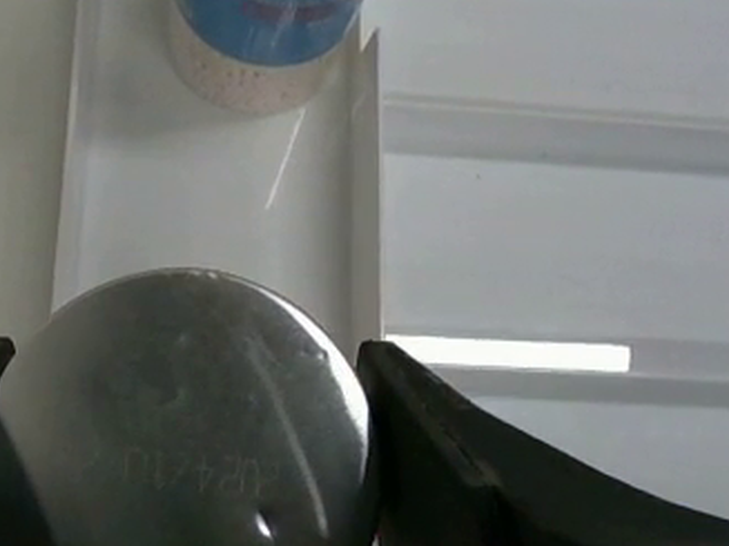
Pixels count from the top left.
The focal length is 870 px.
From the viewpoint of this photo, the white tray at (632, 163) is 325 mm away.
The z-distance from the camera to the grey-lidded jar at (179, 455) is 107 mm.
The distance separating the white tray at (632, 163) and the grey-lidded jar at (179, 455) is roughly 254 mm.
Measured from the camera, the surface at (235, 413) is 110 mm away.
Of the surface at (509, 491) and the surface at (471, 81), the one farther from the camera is the surface at (471, 81).
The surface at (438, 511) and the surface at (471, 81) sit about 238 mm from each other.
